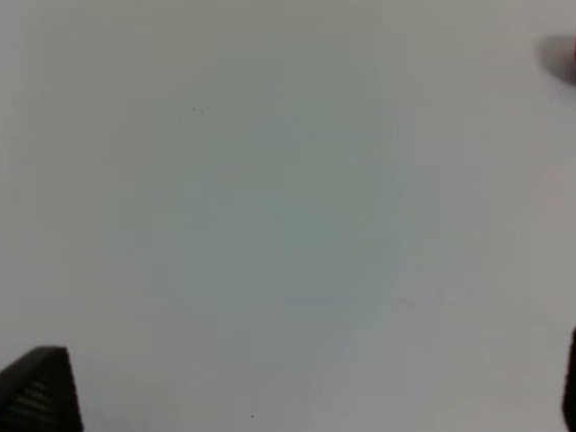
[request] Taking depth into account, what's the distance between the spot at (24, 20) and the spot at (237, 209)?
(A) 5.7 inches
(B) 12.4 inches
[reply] B
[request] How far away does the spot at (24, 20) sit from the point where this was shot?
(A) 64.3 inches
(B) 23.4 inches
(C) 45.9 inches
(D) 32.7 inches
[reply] B
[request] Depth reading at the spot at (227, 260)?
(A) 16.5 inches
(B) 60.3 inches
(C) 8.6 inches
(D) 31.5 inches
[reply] A
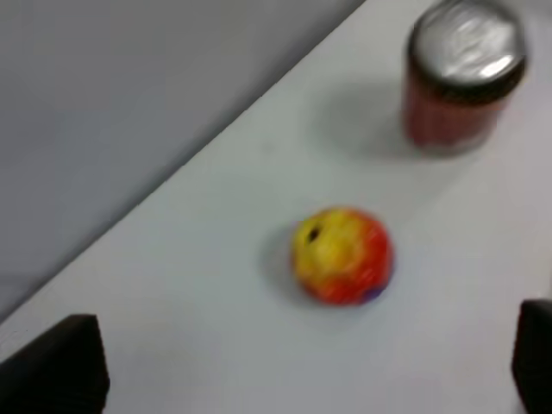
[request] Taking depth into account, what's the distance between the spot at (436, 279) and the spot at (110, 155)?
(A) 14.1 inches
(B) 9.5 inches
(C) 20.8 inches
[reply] B
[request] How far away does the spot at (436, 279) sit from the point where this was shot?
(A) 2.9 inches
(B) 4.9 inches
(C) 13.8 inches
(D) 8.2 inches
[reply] C
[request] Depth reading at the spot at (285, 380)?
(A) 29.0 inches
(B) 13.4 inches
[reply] B
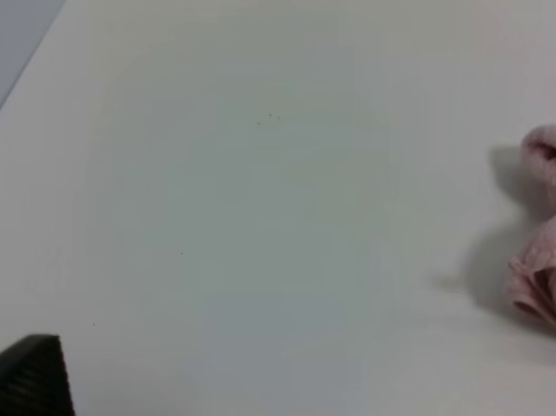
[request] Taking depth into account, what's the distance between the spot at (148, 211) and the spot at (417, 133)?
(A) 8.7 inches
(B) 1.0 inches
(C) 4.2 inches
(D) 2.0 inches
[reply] A
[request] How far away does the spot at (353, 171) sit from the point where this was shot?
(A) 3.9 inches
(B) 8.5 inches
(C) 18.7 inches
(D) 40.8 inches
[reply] C
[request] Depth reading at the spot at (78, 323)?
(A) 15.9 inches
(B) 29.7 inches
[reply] A
